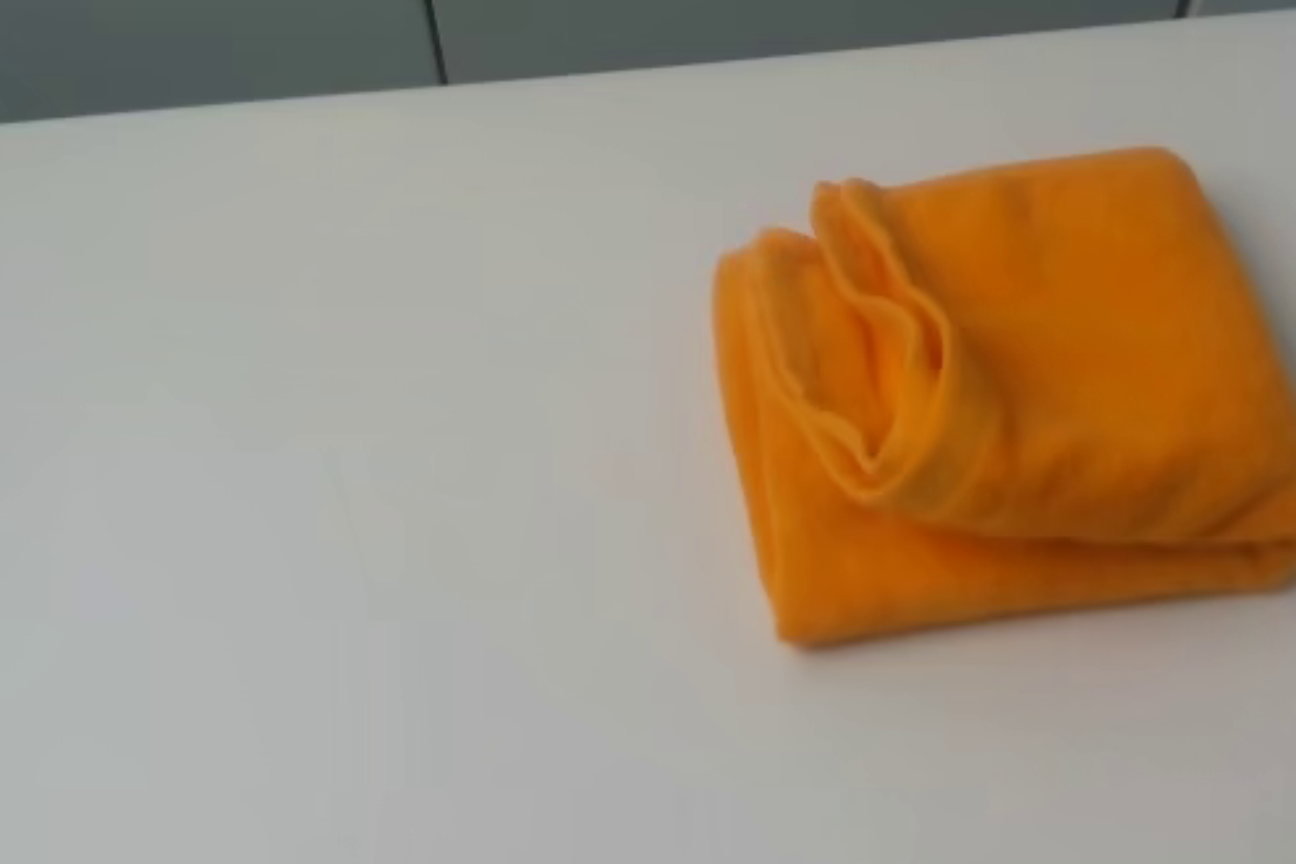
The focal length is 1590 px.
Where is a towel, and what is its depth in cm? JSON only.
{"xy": [1009, 396], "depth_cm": 50.0}
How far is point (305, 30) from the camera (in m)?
0.796
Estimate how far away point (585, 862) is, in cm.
49.7
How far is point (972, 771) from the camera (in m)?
0.510
